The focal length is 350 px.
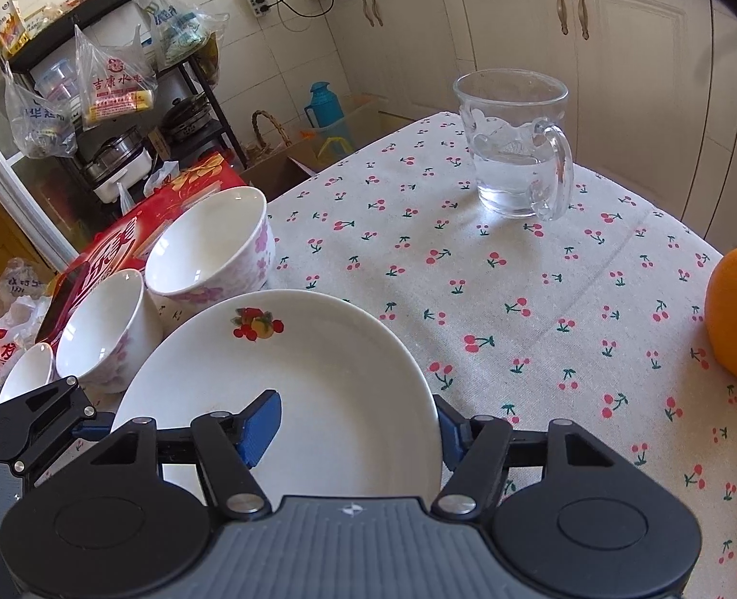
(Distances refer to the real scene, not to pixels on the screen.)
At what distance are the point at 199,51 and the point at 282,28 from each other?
23.33 inches

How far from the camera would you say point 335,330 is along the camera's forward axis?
0.518 ft

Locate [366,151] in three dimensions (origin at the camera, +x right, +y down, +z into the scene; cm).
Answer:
(-0.1, -16.1, 36.9)

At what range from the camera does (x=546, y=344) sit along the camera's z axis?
0.601 feet

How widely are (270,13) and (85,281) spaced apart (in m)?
1.443

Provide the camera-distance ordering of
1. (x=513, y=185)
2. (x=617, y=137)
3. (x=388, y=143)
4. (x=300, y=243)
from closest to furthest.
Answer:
(x=513, y=185)
(x=300, y=243)
(x=388, y=143)
(x=617, y=137)

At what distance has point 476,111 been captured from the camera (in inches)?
7.81

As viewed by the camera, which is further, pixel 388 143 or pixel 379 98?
pixel 379 98

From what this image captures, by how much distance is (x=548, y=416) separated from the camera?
0.159 meters

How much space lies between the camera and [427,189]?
0.974ft

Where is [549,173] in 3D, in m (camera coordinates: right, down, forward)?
(0.123, -0.086, 0.210)

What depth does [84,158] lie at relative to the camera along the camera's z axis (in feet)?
3.346

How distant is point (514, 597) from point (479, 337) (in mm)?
172

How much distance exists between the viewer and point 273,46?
1.293m

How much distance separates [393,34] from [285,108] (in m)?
0.634

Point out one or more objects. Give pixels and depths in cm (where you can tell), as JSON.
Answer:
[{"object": "red box", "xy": [124, 247], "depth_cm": 47.1}, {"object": "orange", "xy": [730, 314]}]

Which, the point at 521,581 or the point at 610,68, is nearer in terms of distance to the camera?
the point at 521,581

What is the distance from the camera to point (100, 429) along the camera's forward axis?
157mm
